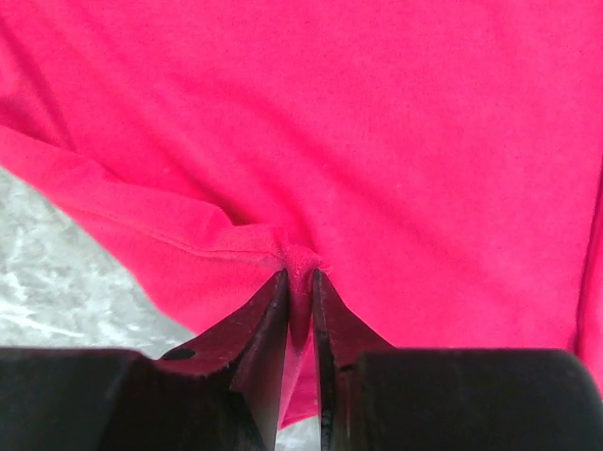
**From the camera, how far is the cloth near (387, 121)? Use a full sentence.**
The estimated depth of the cloth near (387, 121) from the camera is 156 millimetres.

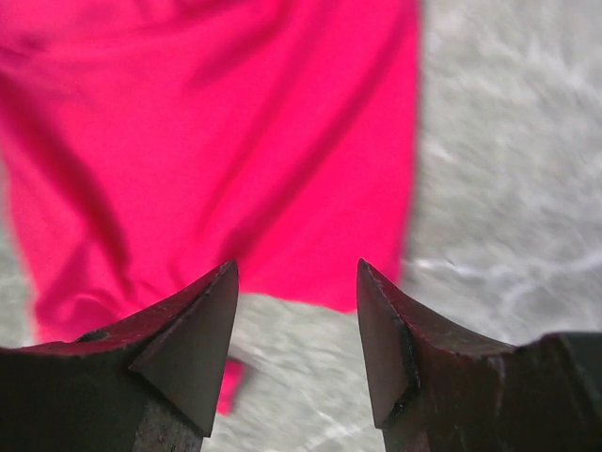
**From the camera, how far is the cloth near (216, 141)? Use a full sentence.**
The estimated depth of the cloth near (216, 141) from the camera is 238 millimetres.

